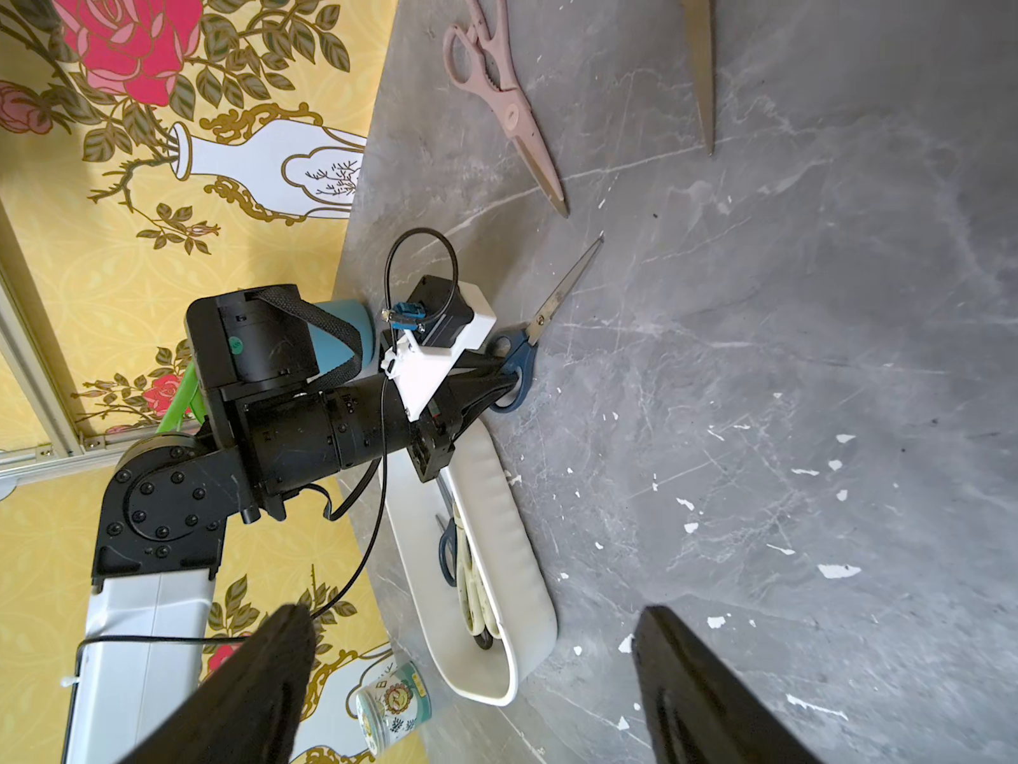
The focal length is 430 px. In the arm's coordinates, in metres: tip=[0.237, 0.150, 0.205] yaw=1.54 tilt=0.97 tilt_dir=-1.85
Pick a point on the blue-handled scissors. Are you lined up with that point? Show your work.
Blue-handled scissors: at (522, 338)
Where the gripper would land, going straight down: (814, 432)
Error right in the image ≈ -0.193 m
Error up in the image ≈ 0.019 m
Image right, in the arm's axes = (cos(yaw), sin(yaw)) = (cos(1.54), sin(1.54)) = (0.031, 1.000)
Image up, in the arm's axes = (-sin(yaw), cos(yaw)) = (-1.000, 0.031)
Move = error right × image right + error up × image up = -0.193 × (0.031, 1.000) + 0.019 × (-1.000, 0.031) = (-0.025, -0.192) m
New position = tip + move = (0.237, 0.150) + (-0.025, -0.192) = (0.212, -0.042) m
Distance to move = √((-0.025)² + (-0.192)²) = 0.194 m
Lined up (within 0.02 m)? 0.194 ≥ 0.02, so no
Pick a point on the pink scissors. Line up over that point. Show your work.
Pink scissors: at (505, 99)
Where the gripper would land, going straight down: (814, 432)
Error right in the image ≈ -0.231 m
Error up in the image ≈ 0.190 m
Image right, in the arm's axes = (cos(yaw), sin(yaw)) = (cos(1.54), sin(1.54)) = (0.031, 1.000)
Image up, in the arm's axes = (-sin(yaw), cos(yaw)) = (-1.000, 0.031)
Move = error right × image right + error up × image up = -0.231 × (0.031, 1.000) + 0.190 × (-1.000, 0.031) = (-0.197, -0.225) m
New position = tip + move = (0.237, 0.150) + (-0.197, -0.225) = (0.040, -0.075) m
Distance to move = √((-0.197)² + (-0.225)²) = 0.299 m
Lined up before the move (within 0.02 m)? 0.299 ≥ 0.02, so no
